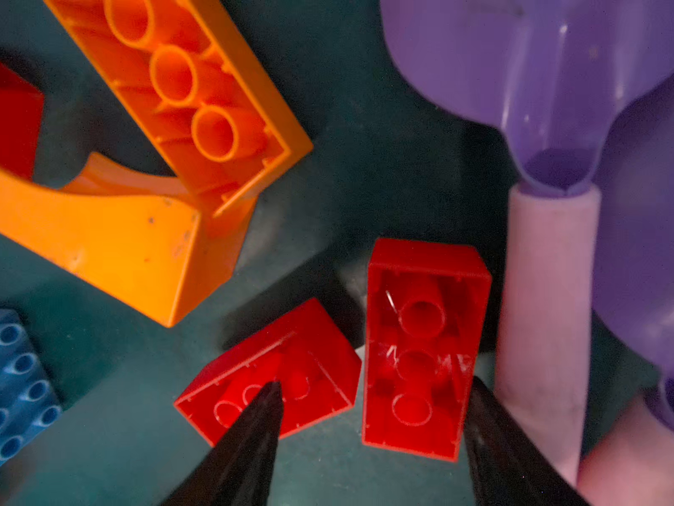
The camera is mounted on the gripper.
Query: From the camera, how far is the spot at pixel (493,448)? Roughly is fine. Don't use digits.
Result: three inches
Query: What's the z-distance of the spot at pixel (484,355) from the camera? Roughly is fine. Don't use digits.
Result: four inches
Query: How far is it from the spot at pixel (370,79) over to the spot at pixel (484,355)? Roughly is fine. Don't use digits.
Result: four inches
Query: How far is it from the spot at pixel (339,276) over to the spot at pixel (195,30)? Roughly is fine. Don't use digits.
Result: three inches
